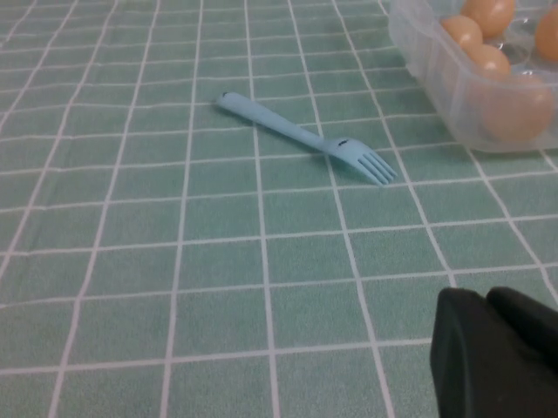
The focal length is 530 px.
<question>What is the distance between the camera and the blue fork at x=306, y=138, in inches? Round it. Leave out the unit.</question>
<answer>14</answer>
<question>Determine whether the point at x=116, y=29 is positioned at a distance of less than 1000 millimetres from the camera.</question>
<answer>yes</answer>
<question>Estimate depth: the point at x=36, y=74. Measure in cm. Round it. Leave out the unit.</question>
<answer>46</answer>
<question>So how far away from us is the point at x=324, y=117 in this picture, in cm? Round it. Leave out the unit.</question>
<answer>38</answer>
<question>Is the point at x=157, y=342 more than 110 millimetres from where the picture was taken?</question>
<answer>yes</answer>
